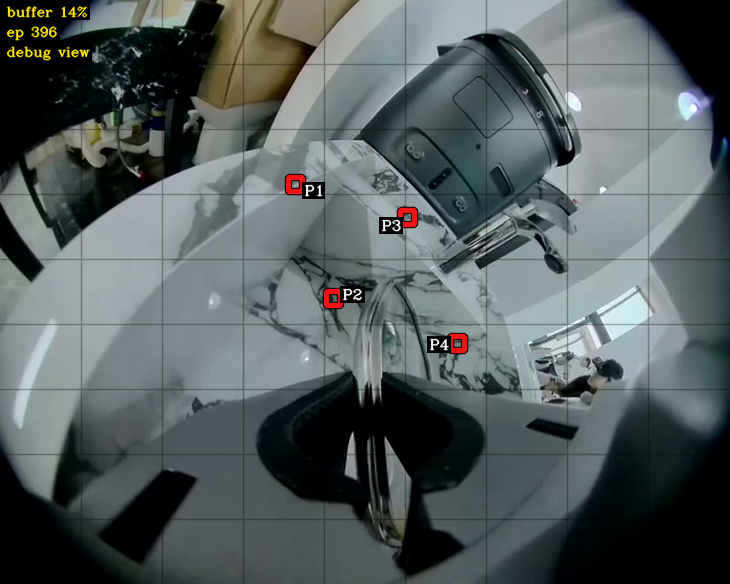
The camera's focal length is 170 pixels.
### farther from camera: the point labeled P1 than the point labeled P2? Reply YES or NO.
NO

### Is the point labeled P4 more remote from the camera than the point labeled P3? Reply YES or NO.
YES

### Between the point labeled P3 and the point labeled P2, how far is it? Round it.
7 inches

